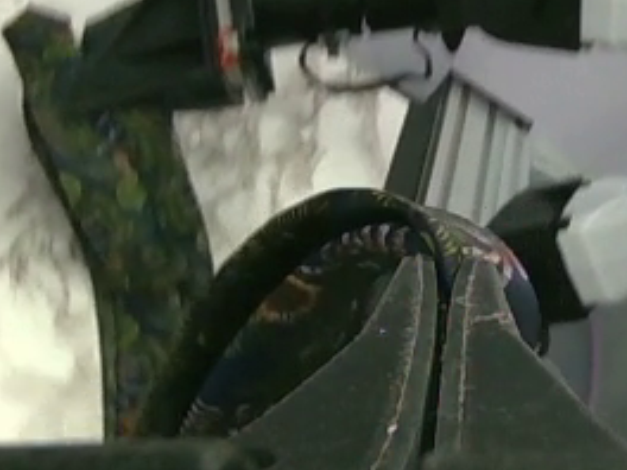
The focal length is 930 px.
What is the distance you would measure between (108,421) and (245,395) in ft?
1.064

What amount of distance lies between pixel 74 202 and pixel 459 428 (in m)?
0.459

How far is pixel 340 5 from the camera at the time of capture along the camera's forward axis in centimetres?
47.8

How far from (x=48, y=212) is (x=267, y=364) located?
1.297 feet

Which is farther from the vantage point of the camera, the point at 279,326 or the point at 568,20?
the point at 568,20

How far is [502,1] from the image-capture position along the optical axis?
1.417 feet

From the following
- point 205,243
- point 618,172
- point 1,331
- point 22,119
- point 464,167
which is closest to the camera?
point 1,331

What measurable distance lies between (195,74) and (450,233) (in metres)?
0.358

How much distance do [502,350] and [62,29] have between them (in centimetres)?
49.5

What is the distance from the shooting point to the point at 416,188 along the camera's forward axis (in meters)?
0.717

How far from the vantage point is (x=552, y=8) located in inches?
16.73

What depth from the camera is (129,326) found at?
511 mm

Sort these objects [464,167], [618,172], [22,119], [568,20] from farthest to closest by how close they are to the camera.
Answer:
[618,172]
[464,167]
[22,119]
[568,20]

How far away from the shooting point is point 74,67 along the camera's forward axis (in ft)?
1.709

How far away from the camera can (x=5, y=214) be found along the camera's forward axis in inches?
20.97

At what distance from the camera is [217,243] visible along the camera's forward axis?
59.2cm

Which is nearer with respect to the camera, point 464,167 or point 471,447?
point 471,447

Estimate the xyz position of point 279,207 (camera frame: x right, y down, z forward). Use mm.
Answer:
(-21, -19, 633)

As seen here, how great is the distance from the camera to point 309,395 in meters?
0.093

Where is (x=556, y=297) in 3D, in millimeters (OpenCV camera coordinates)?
(133, 35, 501)

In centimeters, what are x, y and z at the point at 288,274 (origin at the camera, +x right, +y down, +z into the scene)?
(-0.4, 0.7, 18.0)

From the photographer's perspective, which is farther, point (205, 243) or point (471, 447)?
point (205, 243)

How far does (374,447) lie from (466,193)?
677mm
